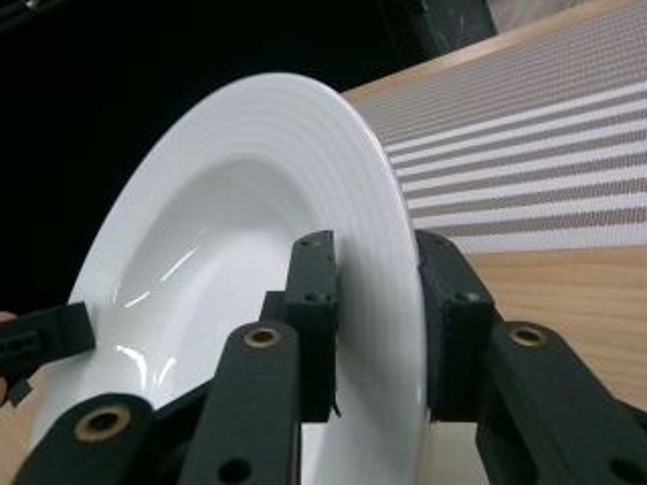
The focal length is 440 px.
What's the depth to point column 146, row 316? (Unit: cm)
Roughly 21.1 cm
What's the range from the camera to point column 571, row 51? (Unit: cm)
Roughly 36.1 cm
what is distance of point column 239, row 25 to the camera
(Unit: cm)
Roughly 135.2 cm
